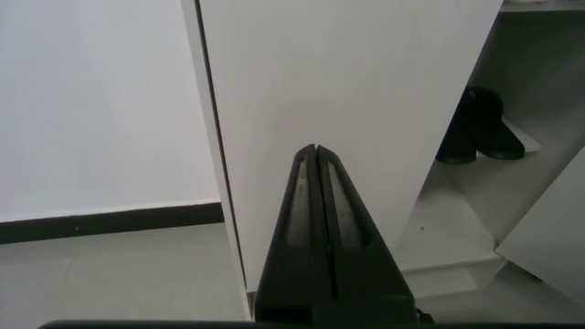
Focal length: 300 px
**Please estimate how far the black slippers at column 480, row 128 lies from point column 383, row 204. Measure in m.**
0.225 meters

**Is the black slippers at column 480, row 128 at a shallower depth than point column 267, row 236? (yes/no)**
no

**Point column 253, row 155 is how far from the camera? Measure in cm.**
28.1 centimeters

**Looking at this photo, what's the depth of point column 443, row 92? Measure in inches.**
10.9 inches

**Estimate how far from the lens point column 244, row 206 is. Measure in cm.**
32.4 centimeters

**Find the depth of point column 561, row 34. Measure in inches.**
16.3 inches

